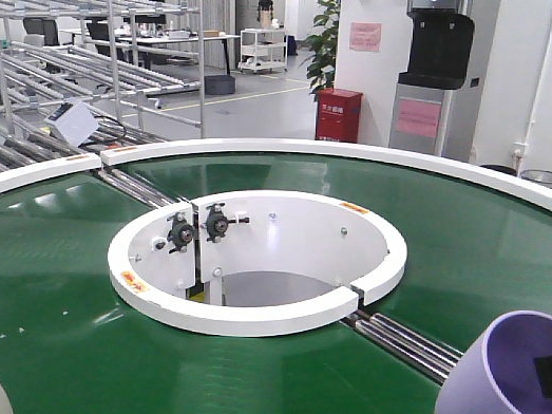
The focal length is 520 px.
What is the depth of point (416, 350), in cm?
87.3
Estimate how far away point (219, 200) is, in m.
1.353
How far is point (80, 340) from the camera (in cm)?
87.2
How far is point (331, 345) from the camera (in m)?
0.858
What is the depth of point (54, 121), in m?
2.063
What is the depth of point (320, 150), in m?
1.821
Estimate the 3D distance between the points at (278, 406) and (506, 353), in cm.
41.6
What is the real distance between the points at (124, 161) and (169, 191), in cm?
27.9
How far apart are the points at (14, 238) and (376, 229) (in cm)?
84.5
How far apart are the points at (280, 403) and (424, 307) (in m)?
0.386
